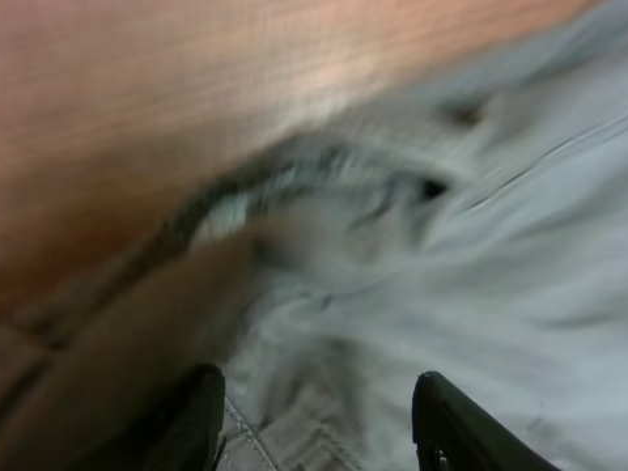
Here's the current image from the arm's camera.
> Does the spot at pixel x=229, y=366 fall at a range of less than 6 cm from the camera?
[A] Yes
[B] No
B
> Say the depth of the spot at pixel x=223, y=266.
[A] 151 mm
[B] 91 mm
A
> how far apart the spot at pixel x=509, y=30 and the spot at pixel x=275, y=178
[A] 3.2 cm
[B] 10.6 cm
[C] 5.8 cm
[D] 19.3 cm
B
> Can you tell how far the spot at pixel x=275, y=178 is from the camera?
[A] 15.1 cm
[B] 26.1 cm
A
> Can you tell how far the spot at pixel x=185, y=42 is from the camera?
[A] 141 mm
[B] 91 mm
A
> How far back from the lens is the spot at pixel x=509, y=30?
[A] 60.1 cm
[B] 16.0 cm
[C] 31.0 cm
B
